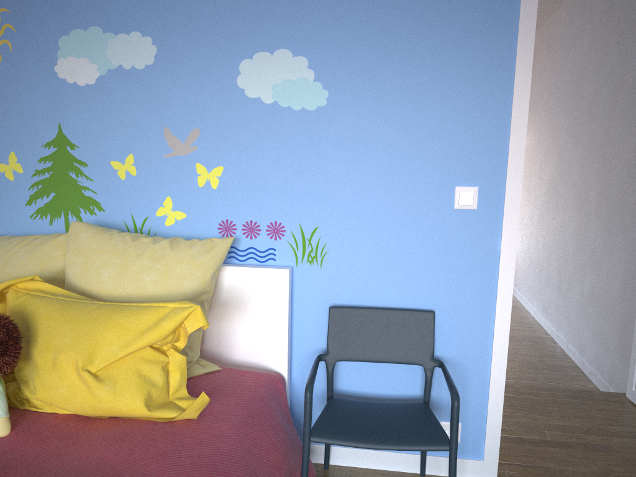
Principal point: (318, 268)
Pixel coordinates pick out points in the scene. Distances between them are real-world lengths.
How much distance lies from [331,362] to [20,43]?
1728 millimetres

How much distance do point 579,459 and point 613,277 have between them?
1.82 metres

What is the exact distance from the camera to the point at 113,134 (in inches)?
84.6

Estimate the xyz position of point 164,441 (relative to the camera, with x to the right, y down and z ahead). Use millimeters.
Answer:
(-403, 453, 1443)

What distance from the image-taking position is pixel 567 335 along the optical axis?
15.3 ft

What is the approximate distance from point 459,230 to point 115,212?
4.42 ft

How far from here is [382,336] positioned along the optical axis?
2.05 metres

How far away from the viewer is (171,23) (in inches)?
80.4

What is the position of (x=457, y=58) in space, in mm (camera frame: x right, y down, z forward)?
(484, -730, 1911)

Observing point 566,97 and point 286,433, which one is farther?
point 566,97

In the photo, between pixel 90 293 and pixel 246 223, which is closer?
pixel 90 293

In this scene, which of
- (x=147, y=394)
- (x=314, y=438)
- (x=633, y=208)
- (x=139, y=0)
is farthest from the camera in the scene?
(x=633, y=208)

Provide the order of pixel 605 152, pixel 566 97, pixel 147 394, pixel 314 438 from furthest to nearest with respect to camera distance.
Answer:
1. pixel 566 97
2. pixel 605 152
3. pixel 314 438
4. pixel 147 394

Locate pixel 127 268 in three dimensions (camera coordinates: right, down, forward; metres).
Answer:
(-0.65, 0.00, 1.86)

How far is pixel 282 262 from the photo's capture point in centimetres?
213

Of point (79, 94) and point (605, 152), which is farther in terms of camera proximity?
point (605, 152)

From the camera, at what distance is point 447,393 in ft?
6.94

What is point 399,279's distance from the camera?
207cm

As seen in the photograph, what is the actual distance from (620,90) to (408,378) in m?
2.88

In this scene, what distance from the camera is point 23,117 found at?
219 cm

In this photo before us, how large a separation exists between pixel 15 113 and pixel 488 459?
2.31 meters

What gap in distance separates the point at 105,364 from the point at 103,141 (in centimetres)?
103

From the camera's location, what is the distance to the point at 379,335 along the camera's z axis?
205 centimetres
